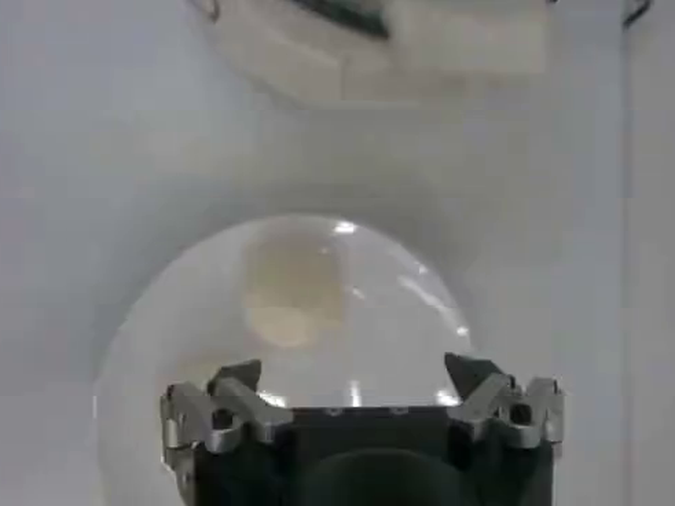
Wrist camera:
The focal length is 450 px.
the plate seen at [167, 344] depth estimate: 340mm
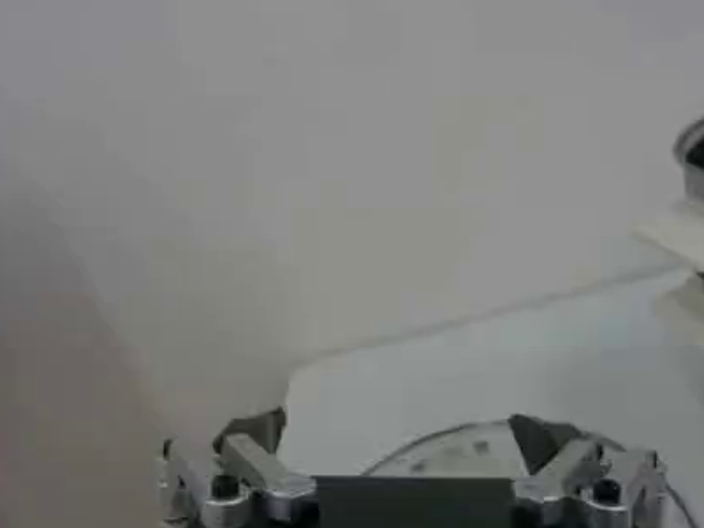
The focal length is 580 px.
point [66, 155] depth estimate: 719mm
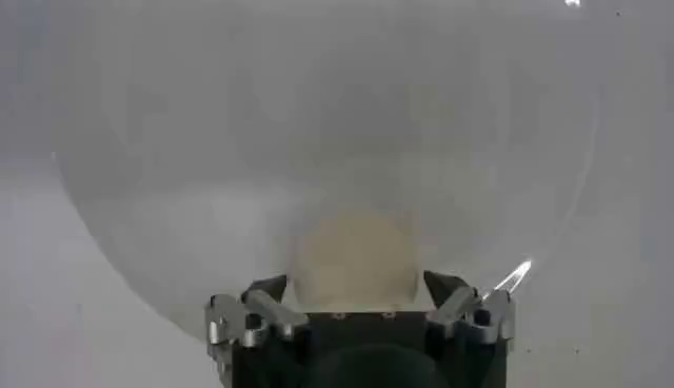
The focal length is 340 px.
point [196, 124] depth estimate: 199mm
